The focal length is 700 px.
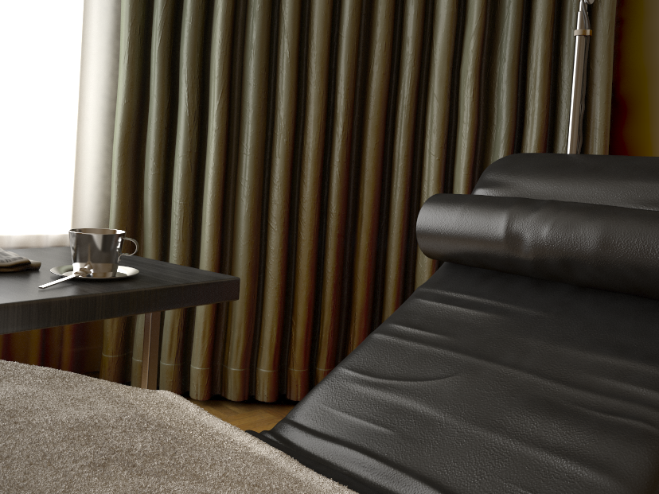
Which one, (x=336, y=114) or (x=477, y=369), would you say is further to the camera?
(x=336, y=114)

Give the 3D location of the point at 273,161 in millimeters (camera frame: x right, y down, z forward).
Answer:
(-170, -261, 2120)

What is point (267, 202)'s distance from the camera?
7.16ft

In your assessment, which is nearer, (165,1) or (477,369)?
(477,369)

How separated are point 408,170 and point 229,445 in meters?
1.52

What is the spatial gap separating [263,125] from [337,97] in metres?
0.24

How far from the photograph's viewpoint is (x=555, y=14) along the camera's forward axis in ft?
6.91

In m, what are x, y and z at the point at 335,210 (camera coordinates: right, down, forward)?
(0.02, -0.11, 2.15)

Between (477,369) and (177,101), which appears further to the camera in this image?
(177,101)

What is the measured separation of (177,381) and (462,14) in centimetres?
143

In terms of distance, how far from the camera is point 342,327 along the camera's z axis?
2.29 m

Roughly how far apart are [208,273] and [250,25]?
3.28ft

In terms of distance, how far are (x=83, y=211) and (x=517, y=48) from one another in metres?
1.41

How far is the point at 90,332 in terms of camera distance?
227 cm

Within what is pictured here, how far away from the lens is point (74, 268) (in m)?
1.24

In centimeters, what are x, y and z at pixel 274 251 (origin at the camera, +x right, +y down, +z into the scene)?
(-17, 1, 213)

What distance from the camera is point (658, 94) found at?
7.07 feet

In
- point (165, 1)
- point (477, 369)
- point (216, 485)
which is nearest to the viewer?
point (216, 485)

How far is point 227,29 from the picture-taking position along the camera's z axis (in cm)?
206

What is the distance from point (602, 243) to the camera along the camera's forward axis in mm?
1061

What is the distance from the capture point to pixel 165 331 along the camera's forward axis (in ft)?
7.10

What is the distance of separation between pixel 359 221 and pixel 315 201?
0.16 metres

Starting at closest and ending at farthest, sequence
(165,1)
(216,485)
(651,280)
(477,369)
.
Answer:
1. (216,485)
2. (651,280)
3. (477,369)
4. (165,1)
